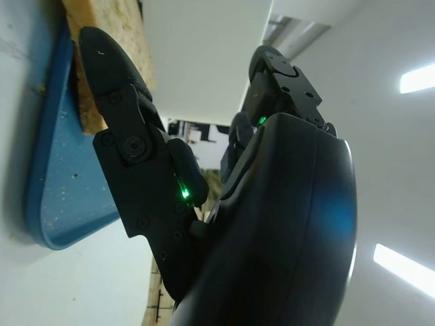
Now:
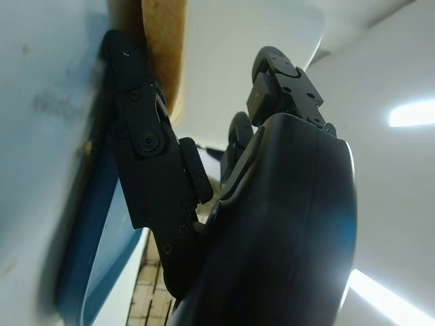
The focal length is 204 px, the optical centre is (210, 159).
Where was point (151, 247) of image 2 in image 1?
hidden
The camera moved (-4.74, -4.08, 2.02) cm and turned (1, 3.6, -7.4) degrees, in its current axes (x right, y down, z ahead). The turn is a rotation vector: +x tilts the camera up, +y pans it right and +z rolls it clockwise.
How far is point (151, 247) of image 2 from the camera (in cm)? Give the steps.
Same point in image 1: hidden, so can't triangulate
Estimated depth ≈ 327.9 cm
